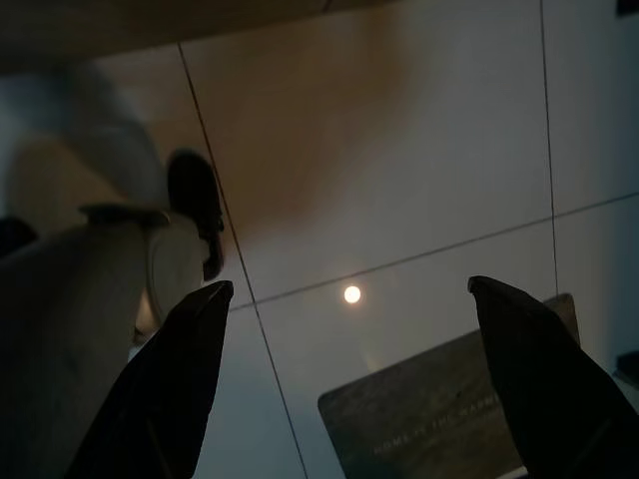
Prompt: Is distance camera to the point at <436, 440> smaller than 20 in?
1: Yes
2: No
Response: 2

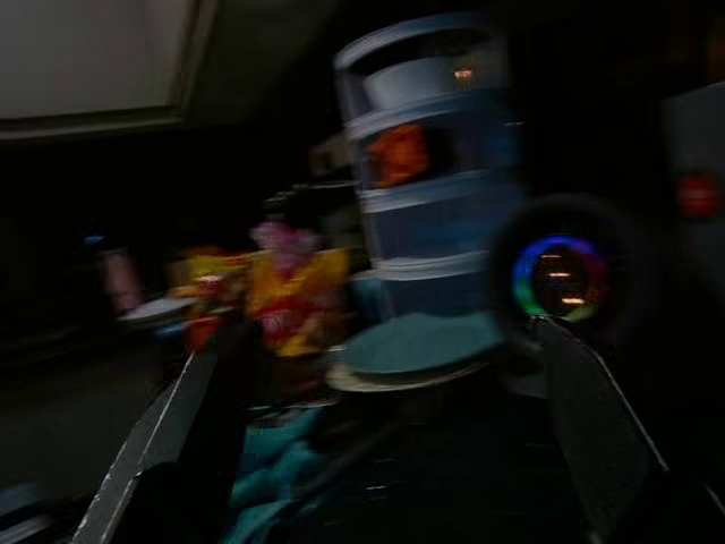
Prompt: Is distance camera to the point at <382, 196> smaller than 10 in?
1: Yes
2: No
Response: 2

